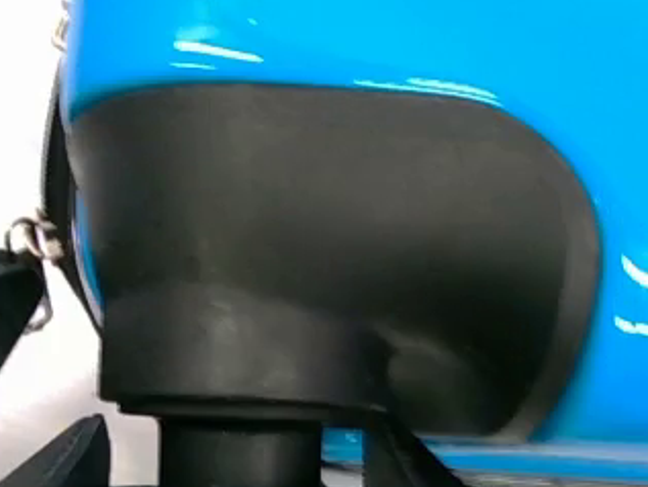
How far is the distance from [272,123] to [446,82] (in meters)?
0.023

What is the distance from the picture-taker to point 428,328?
0.366ft

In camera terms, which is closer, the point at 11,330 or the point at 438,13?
the point at 438,13

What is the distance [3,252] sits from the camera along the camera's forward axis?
7.72 inches

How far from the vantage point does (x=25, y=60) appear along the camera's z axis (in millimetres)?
340

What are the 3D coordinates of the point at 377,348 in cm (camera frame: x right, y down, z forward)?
(0.7, 1.4, 11.0)

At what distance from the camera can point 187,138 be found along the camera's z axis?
9.9cm

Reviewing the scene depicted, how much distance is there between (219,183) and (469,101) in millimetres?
33

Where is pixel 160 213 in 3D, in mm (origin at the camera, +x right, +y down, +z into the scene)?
(-21, -4, 101)

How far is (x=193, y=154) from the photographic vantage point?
9.9cm

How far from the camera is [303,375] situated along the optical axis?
0.336 feet

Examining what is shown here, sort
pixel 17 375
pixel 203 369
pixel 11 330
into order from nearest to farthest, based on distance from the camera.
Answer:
pixel 203 369 < pixel 11 330 < pixel 17 375

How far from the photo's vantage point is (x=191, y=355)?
9.9 centimetres

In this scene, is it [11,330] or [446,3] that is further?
[11,330]

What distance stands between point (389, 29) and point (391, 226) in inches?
0.96

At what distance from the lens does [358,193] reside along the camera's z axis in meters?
0.103

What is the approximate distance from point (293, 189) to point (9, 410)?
9.91 inches

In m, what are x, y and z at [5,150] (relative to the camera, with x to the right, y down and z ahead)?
(-0.132, -0.038, 0.331)

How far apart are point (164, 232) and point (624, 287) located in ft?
0.206

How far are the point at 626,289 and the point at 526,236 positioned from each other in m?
0.017

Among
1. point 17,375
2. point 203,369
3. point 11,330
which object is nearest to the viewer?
point 203,369

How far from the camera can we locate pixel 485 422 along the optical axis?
11.7 cm
